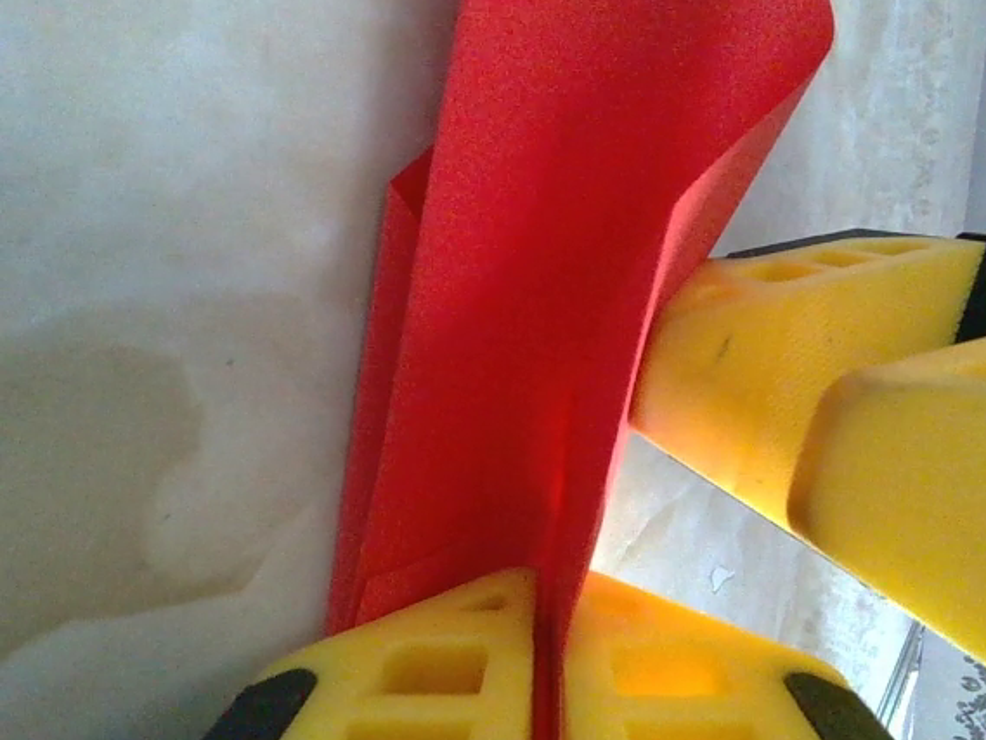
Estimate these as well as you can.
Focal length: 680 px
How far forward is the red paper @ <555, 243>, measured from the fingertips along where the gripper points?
16 millimeters.
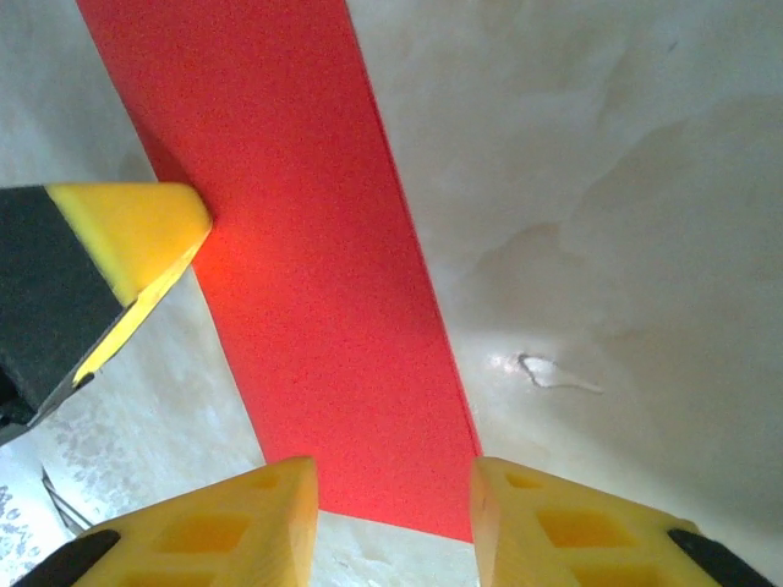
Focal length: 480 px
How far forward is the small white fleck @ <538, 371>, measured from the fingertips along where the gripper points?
13 millimeters.
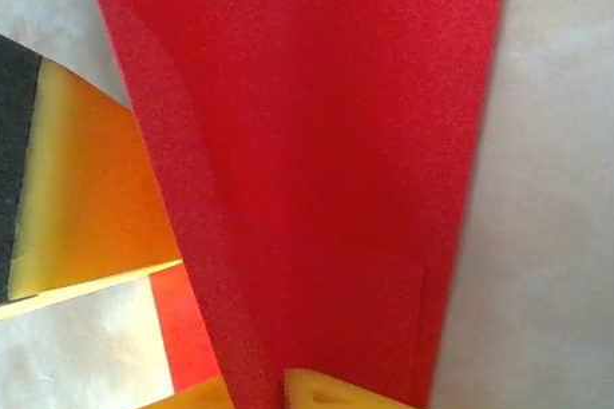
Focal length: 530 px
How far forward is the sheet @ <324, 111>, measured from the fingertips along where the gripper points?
29 millimeters.
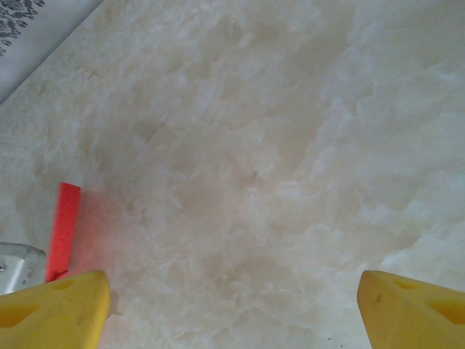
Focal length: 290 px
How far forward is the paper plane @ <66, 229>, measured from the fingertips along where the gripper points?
218 millimeters.
